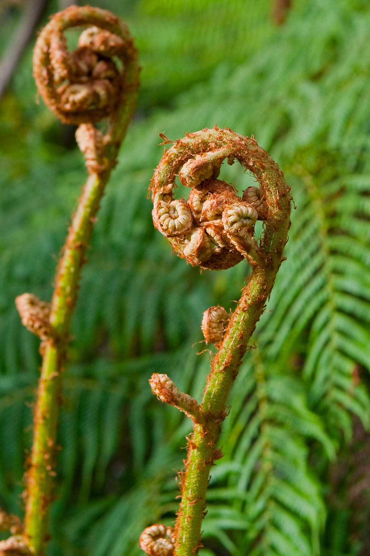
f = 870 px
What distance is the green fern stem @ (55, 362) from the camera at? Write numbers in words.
forty-five centimetres
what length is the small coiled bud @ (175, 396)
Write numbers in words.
three centimetres
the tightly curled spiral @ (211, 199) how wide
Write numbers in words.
six centimetres
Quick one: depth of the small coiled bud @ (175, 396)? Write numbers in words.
thirty-five centimetres
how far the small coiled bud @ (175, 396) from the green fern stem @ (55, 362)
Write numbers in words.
twelve centimetres
